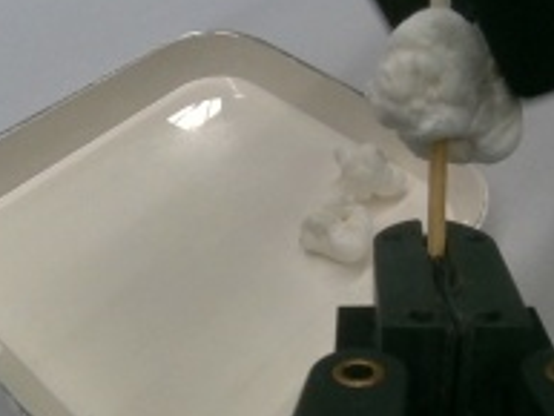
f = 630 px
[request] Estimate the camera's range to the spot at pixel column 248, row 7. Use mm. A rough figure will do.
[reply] Approximately 313 mm
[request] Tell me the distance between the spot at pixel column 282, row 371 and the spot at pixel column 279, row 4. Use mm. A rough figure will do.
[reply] Approximately 197 mm
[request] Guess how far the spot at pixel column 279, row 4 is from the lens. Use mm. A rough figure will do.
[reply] Approximately 312 mm
